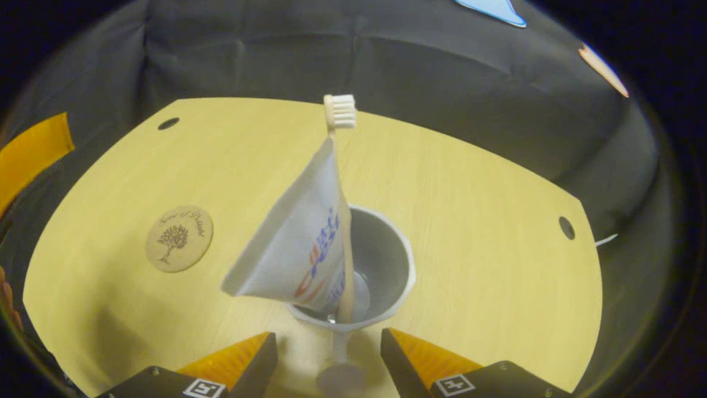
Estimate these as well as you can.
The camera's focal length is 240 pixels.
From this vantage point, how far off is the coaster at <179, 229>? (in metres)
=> 0.210 metres
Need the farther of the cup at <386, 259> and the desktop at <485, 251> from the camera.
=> The desktop
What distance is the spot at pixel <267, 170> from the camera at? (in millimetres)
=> 291 millimetres
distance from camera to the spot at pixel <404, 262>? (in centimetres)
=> 12.2 centimetres
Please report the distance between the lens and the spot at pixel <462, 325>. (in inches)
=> 6.9 inches
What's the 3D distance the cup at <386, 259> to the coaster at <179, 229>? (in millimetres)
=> 232 millimetres
